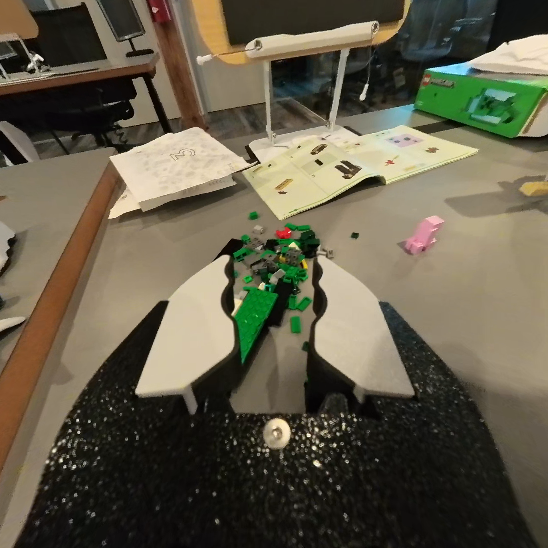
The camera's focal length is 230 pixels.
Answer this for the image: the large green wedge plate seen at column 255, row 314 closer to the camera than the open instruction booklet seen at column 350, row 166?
yep
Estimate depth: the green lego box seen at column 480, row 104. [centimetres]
45.3 cm
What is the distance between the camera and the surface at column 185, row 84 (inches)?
76.2 in
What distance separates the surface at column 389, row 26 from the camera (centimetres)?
37.8 cm
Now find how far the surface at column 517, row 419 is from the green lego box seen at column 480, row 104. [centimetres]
57.8 cm
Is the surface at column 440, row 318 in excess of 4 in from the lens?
yep
